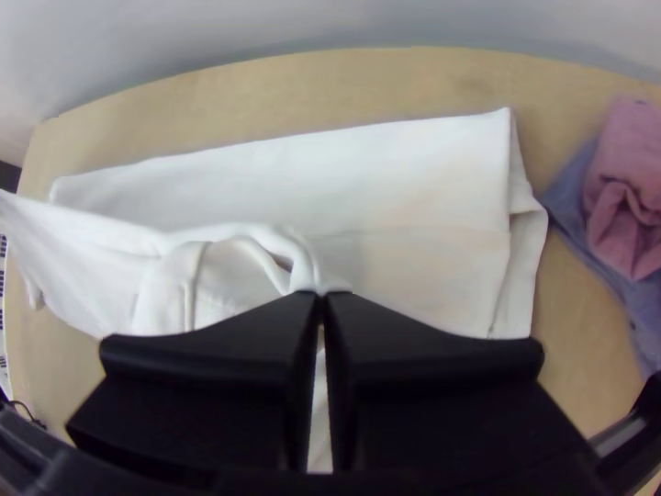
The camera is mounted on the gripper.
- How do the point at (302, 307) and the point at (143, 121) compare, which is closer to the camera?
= point at (302, 307)
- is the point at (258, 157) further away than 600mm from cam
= No.
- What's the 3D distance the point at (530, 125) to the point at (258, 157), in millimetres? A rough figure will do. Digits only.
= 226
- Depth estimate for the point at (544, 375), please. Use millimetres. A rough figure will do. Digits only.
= 180
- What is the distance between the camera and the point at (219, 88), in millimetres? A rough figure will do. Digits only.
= 285
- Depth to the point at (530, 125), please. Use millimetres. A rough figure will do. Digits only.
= 198
